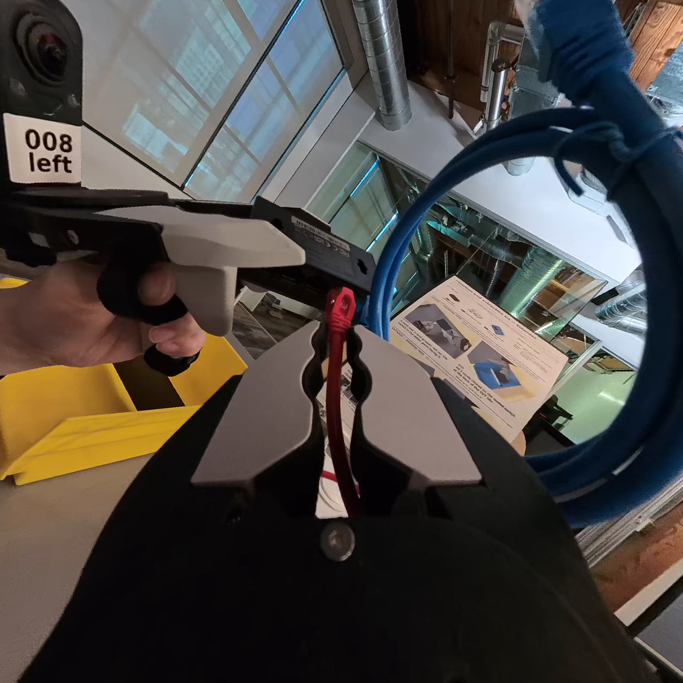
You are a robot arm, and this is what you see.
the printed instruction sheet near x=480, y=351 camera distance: 53.5 centimeters
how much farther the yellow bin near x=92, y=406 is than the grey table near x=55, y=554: 12.6 centimeters
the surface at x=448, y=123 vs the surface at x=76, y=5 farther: The surface at x=448, y=123
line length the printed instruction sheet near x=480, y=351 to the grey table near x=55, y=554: 60.5 centimeters
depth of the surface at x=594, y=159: 6.1 centimeters
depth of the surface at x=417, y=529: 5.2 centimeters
